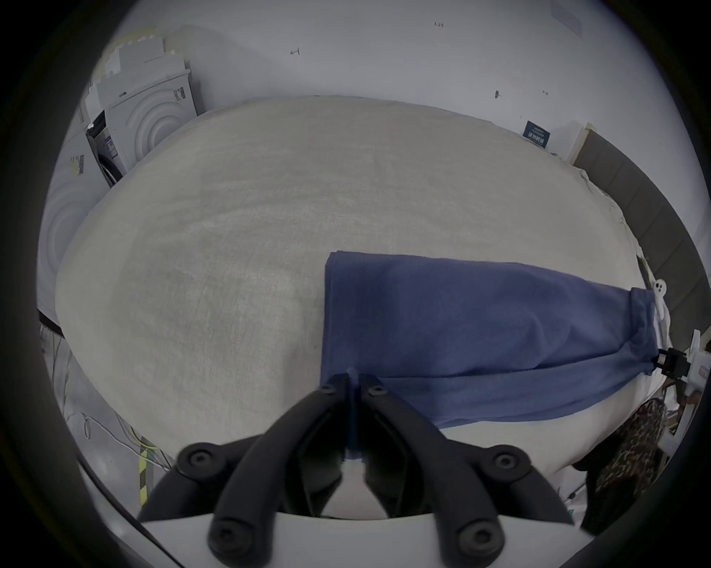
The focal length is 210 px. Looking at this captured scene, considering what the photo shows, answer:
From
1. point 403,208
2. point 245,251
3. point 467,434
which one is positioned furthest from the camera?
point 403,208

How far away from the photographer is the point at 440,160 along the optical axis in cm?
28.4

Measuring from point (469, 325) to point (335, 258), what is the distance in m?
0.103

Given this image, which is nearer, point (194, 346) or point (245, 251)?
point (194, 346)

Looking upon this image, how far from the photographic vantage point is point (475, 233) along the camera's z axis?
197 millimetres

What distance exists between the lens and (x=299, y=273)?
159 millimetres

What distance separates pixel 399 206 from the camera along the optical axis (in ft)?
0.683

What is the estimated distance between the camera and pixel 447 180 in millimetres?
249

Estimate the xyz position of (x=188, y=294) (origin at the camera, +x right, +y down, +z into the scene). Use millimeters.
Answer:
(-145, 8, 143)

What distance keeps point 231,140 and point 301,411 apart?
50.3 cm

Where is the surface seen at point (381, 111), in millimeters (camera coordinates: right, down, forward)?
(70, -490, 458)

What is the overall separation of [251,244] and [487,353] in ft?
0.685

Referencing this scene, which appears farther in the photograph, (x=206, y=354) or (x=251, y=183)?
(x=251, y=183)

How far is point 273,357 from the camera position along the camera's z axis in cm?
12.5

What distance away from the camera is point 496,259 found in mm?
180

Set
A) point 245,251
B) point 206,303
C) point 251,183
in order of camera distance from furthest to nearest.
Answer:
1. point 251,183
2. point 245,251
3. point 206,303

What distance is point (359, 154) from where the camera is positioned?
27.1cm

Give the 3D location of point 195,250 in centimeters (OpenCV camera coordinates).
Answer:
(-16.0, -3.5, 16.8)

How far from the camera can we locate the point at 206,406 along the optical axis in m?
0.101

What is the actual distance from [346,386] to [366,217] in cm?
15.5

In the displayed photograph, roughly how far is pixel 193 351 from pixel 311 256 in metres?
0.121

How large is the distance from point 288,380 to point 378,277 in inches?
3.49

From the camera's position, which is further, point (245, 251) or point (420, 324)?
point (245, 251)
